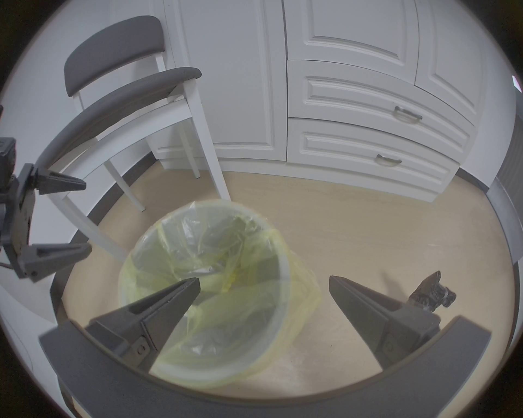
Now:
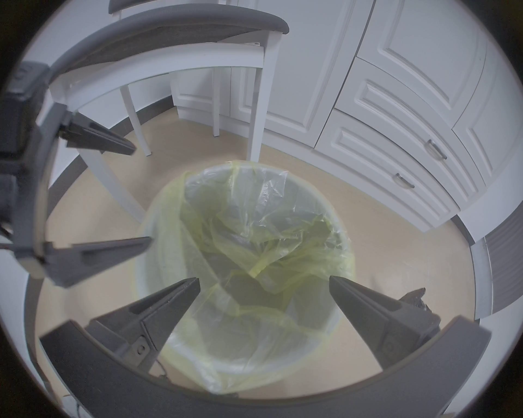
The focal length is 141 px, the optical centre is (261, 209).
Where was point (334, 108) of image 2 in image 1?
[289, 117]
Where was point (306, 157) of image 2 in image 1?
[283, 172]
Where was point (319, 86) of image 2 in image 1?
[267, 102]
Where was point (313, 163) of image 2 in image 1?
[292, 174]
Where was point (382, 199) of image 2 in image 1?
[375, 186]
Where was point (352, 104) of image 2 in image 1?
[303, 106]
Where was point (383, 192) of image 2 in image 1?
[371, 178]
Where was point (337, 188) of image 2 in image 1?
[323, 191]
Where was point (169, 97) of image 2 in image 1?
[150, 153]
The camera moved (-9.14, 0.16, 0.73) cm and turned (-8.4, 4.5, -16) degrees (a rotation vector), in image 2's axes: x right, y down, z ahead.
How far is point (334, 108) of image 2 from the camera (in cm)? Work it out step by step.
Match in image 1: (289, 117)
Lens distortion: too large to triangulate
Depth by eye ≈ 37.6 cm
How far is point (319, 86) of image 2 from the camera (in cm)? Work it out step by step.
Match in image 1: (267, 102)
Lens distortion: too large to triangulate
Depth by eye ≈ 34.2 cm
